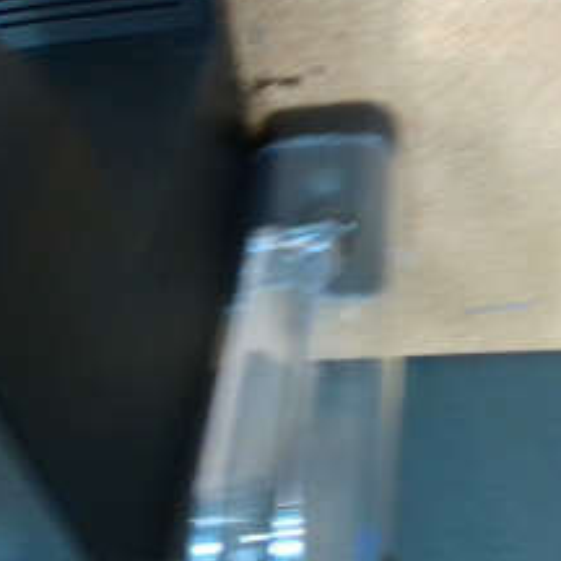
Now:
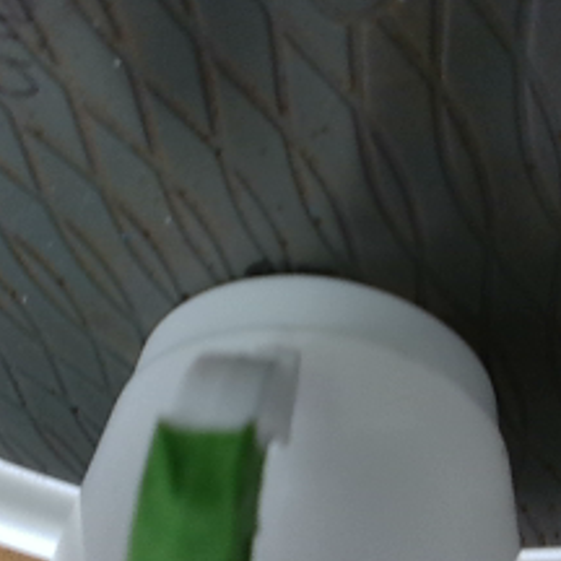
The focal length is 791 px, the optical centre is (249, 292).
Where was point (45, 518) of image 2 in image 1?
out of view
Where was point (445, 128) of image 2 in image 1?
out of view
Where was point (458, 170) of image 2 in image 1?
out of view
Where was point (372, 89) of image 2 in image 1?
out of view
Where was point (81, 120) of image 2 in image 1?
out of view
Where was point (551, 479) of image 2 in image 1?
out of view
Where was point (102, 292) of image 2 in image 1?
out of view
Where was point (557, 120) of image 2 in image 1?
out of view
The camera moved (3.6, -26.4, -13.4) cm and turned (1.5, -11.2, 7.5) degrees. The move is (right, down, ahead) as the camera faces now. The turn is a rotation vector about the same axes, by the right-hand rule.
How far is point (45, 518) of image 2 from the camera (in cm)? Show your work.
In image 1: out of view, so can't triangulate
Estimated depth ≈ 17.4 cm
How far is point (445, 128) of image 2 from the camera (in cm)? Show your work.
In image 1: out of view, so can't triangulate
Estimated depth ≈ 10.1 cm
